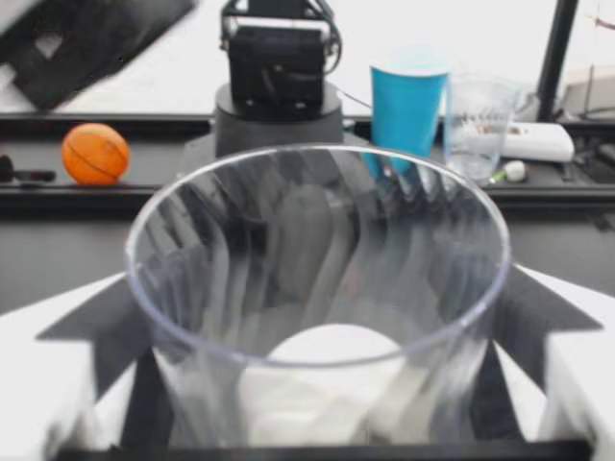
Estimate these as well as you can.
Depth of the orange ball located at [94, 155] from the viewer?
0.590 m
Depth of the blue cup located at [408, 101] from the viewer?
0.619 m
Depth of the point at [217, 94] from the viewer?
0.577 m
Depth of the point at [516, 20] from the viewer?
0.754 m
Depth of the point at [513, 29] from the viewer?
0.761 m
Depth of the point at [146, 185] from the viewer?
0.599 m
